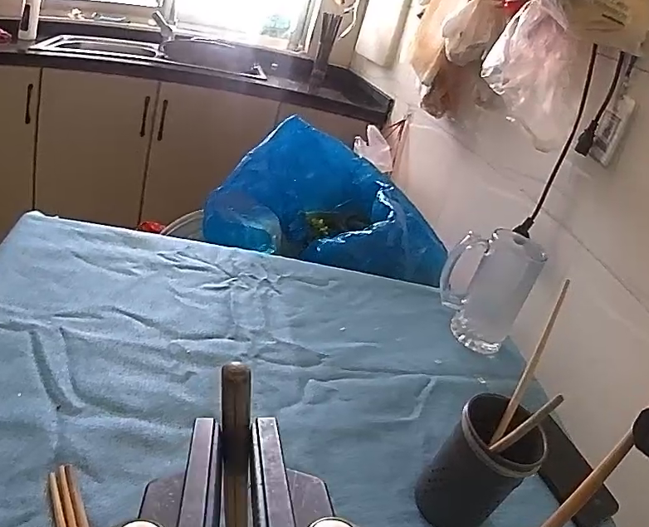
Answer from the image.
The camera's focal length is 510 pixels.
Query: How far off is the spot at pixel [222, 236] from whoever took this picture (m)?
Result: roughly 0.84 m
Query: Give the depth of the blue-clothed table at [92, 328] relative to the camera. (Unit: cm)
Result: roughly 46 cm
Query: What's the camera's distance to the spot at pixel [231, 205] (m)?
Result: roughly 0.85 m
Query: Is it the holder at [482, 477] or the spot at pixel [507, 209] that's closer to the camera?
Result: the holder at [482, 477]
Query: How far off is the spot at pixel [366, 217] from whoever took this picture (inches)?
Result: roughly 38 in
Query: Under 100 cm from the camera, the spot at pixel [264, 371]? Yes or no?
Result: yes
